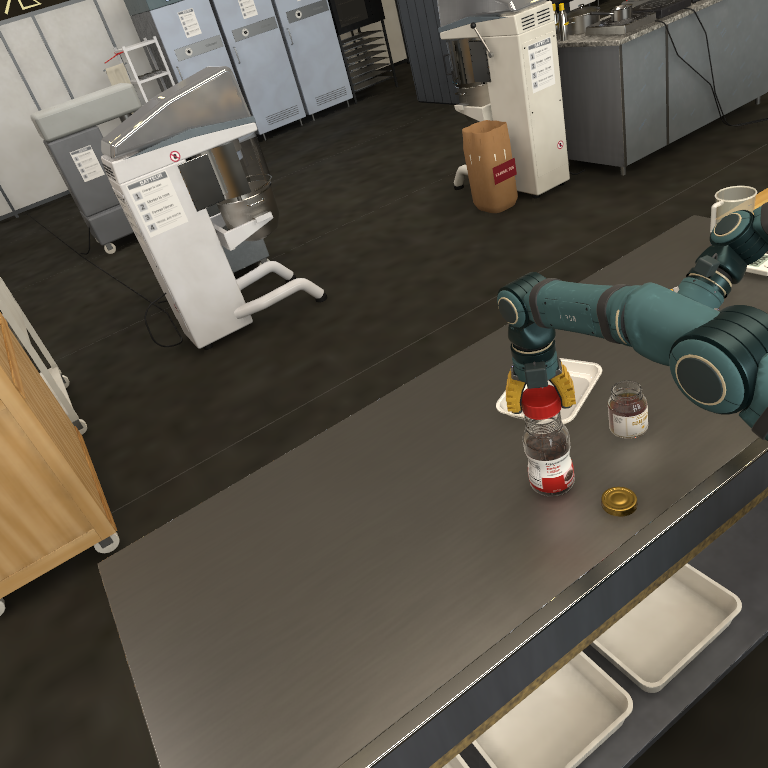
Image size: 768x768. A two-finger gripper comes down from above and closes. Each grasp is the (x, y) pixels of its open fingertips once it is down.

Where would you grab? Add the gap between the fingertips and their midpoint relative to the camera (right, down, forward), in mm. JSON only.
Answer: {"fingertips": [[595, 503], [643, 503]], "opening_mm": 78, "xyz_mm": [402, 204, 1123]}

